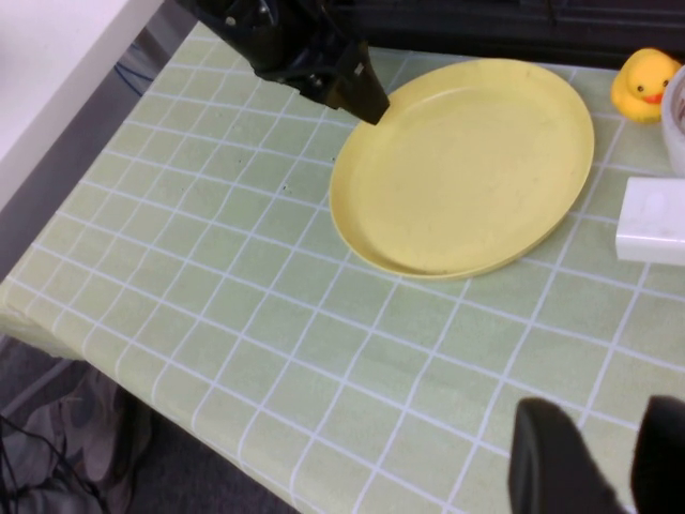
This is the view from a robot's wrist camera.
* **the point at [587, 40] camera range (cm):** 43.6
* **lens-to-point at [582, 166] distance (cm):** 41.0
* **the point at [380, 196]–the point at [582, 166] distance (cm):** 14.1
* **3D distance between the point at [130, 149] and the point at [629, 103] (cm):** 47.0
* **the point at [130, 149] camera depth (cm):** 66.2
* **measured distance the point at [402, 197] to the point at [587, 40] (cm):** 16.0
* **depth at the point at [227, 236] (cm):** 53.5
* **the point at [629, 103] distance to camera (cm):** 40.2
